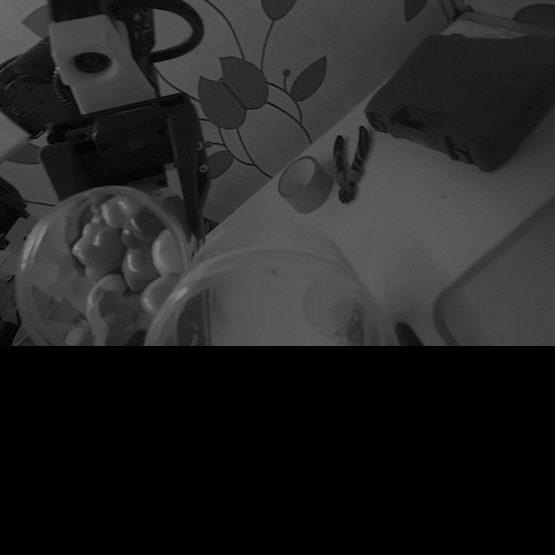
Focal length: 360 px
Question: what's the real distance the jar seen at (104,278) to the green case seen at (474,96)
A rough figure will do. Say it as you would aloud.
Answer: Fifty-one centimetres.

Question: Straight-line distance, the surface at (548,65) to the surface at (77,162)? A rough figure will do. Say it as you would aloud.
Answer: Fifty-three centimetres.

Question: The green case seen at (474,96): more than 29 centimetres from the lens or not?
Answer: Yes.

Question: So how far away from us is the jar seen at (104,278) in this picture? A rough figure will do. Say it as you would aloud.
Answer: Fourteen centimetres.

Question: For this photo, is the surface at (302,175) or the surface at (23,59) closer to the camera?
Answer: The surface at (23,59).

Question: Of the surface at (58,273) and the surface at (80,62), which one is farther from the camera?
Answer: The surface at (80,62).

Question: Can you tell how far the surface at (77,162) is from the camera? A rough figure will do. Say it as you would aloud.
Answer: Twenty-three centimetres.

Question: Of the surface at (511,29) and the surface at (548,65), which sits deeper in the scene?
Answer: The surface at (511,29).

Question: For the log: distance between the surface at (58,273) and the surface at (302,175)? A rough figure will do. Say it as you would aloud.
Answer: Fifty-eight centimetres.

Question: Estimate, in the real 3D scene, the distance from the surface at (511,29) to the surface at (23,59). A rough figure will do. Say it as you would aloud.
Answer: Seventy-three centimetres.

